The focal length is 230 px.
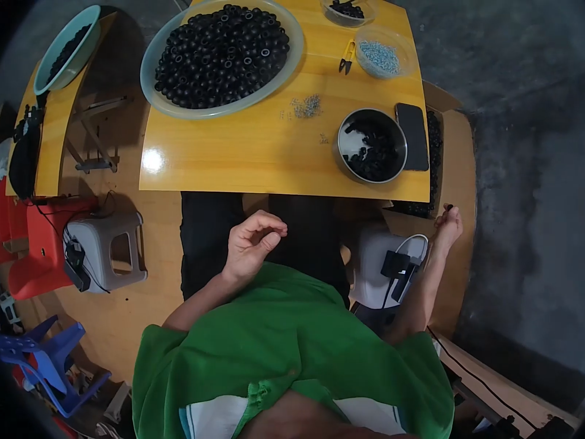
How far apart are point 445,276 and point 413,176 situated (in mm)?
1085

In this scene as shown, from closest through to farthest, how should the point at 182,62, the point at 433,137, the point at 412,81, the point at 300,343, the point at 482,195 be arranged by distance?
1. the point at 300,343
2. the point at 182,62
3. the point at 412,81
4. the point at 433,137
5. the point at 482,195

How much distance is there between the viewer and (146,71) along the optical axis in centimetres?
26.8

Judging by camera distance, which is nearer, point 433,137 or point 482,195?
point 433,137

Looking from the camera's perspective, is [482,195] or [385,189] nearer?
[385,189]

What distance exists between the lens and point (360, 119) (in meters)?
0.384

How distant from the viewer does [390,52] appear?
37.2 cm

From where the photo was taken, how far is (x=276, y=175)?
38.1 centimetres

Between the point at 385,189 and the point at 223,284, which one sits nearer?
the point at 223,284

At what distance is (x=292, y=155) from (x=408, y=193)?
0.244 metres

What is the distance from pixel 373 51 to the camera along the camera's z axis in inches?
14.43

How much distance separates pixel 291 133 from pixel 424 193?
0.988 ft

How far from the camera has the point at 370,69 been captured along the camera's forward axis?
366mm

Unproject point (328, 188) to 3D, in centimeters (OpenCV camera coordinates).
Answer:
(6.3, -5.4, 38.9)

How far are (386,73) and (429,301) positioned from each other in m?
0.485

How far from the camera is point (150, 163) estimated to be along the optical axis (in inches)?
14.20

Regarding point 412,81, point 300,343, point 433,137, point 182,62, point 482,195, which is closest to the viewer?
point 300,343

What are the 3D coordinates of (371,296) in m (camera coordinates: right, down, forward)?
(0.243, 0.245, 0.646)

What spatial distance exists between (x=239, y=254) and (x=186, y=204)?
0.924ft

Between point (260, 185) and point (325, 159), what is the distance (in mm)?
124

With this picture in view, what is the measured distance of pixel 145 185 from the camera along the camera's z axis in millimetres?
360

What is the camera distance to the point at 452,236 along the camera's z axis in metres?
0.369

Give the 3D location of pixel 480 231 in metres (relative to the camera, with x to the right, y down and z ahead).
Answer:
(1.037, 0.082, 0.927)
